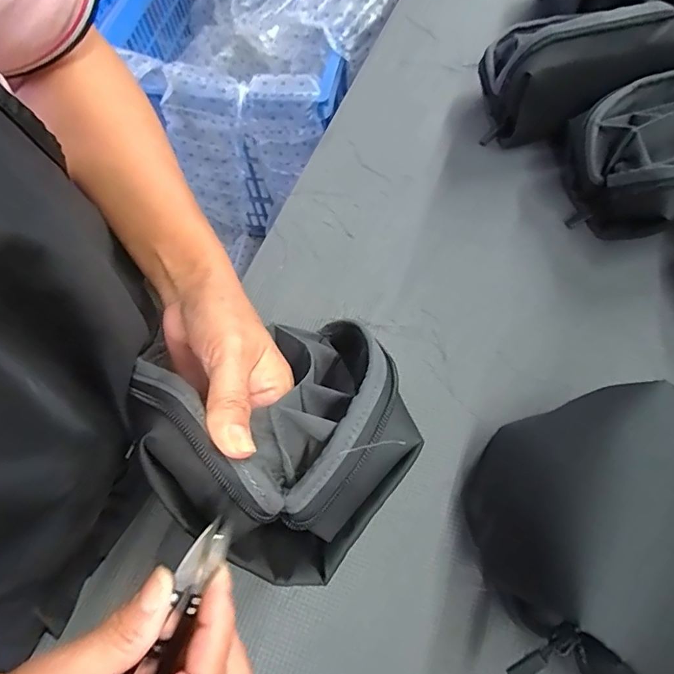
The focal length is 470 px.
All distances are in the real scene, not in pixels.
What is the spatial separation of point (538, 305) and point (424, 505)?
0.21m

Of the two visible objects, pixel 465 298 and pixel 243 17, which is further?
pixel 243 17

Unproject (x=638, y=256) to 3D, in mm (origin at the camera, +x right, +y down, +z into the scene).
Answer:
(285, -76, 445)

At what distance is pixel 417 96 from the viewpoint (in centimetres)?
60.5

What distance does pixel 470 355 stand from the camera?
1.356ft

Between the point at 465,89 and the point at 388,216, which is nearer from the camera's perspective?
the point at 388,216

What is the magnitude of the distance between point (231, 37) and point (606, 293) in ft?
5.42

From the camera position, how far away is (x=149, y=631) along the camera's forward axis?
0.18 meters

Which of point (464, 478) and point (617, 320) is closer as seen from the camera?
point (464, 478)

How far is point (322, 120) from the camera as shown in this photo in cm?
111.0

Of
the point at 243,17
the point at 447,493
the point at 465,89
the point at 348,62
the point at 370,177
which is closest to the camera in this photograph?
the point at 447,493

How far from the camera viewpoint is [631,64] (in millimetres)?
428

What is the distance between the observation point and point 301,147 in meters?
1.13

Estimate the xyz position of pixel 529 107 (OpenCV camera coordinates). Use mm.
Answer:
(189, -226, 462)

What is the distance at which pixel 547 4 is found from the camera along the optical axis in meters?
0.65

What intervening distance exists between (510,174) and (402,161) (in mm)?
117

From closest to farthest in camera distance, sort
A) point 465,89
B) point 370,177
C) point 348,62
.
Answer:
point 370,177, point 465,89, point 348,62

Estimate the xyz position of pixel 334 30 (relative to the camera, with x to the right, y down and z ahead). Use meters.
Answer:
(-0.006, -0.754, 1.159)

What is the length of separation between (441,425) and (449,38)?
1.732 ft

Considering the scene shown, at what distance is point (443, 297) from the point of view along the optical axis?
1.462ft

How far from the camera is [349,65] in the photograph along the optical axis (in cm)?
120.3

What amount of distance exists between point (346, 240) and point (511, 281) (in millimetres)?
166

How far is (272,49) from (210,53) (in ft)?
0.69
